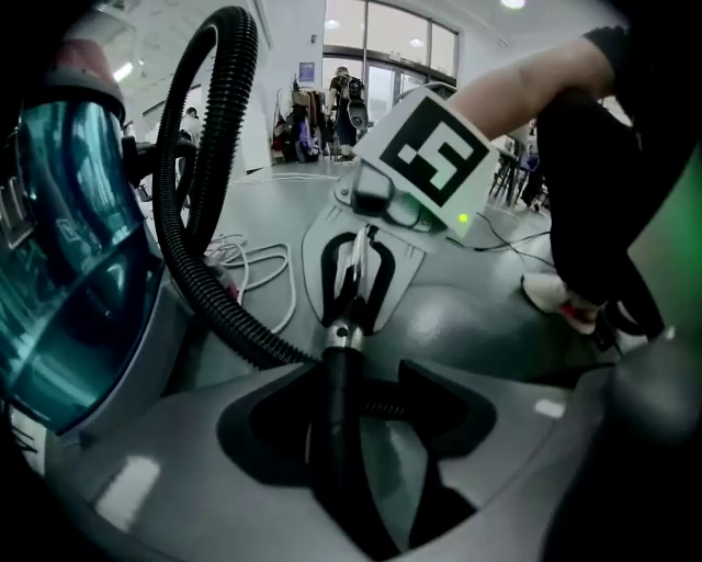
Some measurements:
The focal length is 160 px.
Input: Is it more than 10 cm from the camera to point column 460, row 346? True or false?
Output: true
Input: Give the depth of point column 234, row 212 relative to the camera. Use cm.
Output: 58.3 cm
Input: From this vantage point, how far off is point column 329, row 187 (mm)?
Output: 865 mm
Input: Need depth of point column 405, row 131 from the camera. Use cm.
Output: 7.5 cm
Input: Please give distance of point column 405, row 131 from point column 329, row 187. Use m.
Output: 0.926 m
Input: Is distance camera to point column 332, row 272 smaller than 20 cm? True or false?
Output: true
